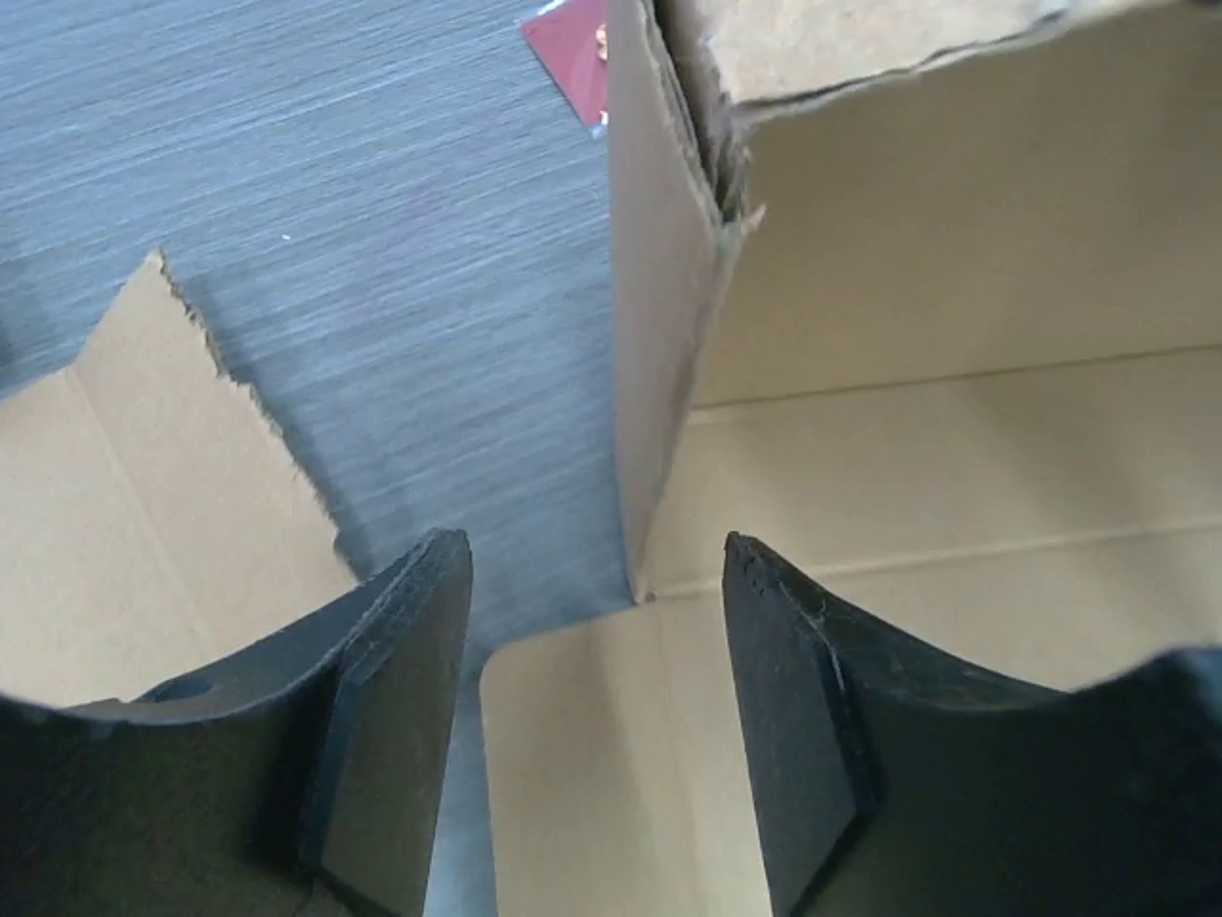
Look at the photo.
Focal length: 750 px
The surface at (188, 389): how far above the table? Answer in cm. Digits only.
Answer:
2.4
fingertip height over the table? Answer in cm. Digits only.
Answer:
8.3
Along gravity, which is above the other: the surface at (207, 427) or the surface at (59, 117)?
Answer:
surface at (207, 427)
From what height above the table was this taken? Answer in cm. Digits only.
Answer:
23.0
